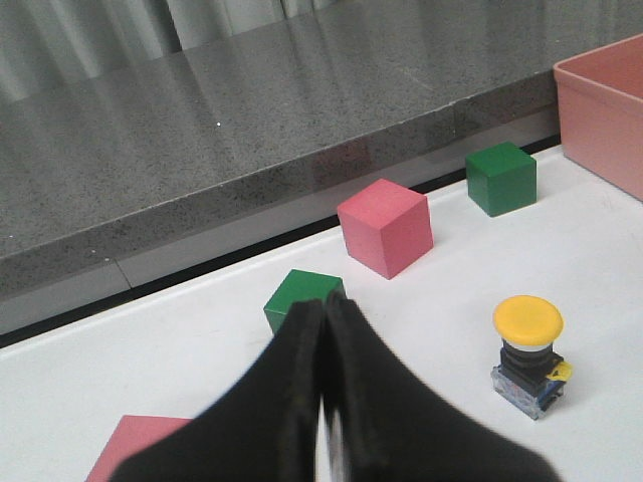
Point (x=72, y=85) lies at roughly 38.3 inches from the camera.
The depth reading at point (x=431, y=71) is 22.9 inches.
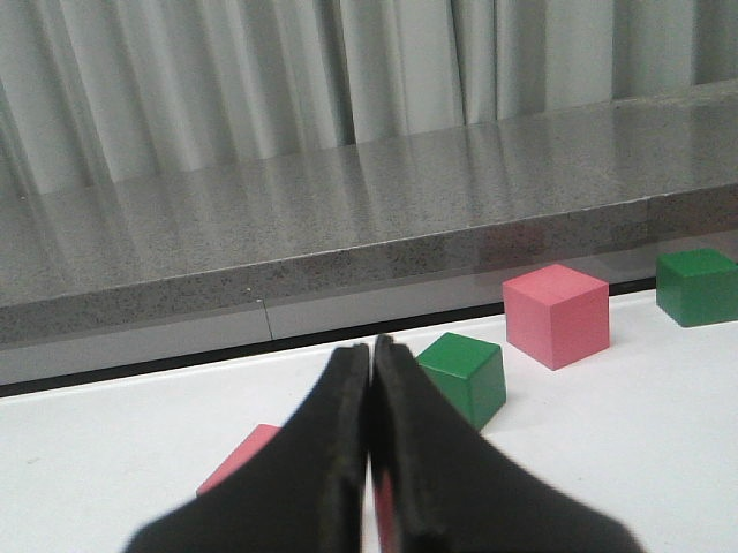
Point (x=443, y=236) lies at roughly 20.9 inches from the camera.
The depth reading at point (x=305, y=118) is 44.5 inches.
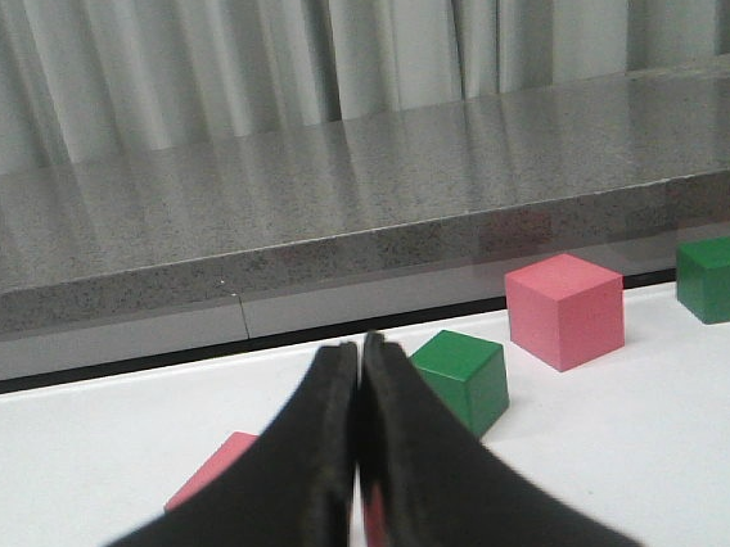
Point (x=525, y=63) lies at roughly 43.3 inches from the camera.
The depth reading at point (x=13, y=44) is 41.7 inches.
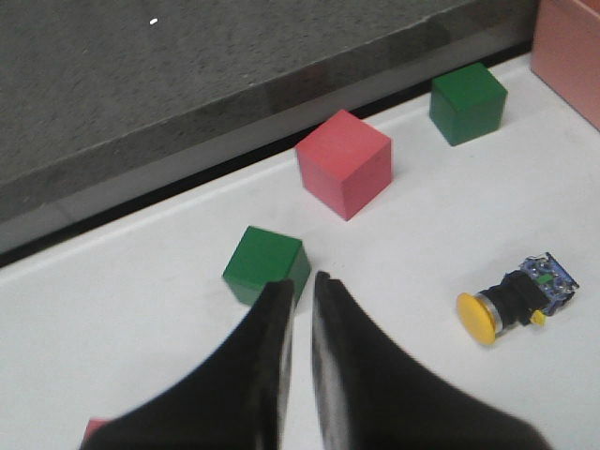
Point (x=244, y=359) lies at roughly 3.0 inches from the camera.
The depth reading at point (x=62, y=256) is 17.8 inches.
